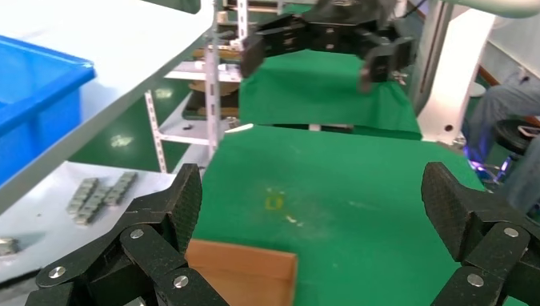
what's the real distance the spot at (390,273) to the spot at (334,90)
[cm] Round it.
90 cm
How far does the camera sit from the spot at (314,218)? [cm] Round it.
65 cm
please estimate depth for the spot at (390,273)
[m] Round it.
0.55 m
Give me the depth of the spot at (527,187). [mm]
1470 mm
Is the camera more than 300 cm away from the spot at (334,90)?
no
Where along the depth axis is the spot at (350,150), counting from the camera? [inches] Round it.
33 in
